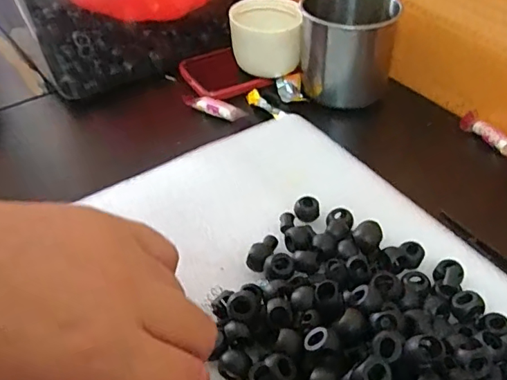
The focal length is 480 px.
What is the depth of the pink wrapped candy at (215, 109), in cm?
42.7
